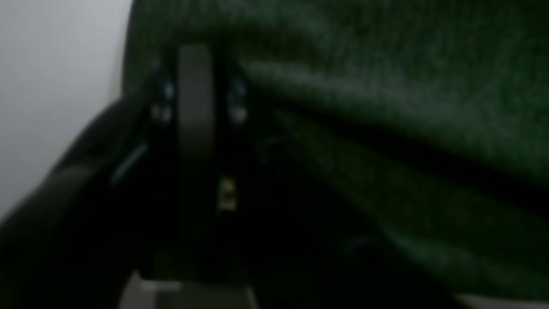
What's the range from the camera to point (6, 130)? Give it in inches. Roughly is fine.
Somewhere near 4 inches.
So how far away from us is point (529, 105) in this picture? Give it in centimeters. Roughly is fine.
Its depth is about 12 centimeters.
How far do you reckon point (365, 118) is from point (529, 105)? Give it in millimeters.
Somewhere around 40 millimeters.
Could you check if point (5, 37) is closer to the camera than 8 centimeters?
No.
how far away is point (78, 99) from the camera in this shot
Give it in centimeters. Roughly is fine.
It's roughly 11 centimeters from the lens.
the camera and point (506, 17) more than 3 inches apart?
Yes.
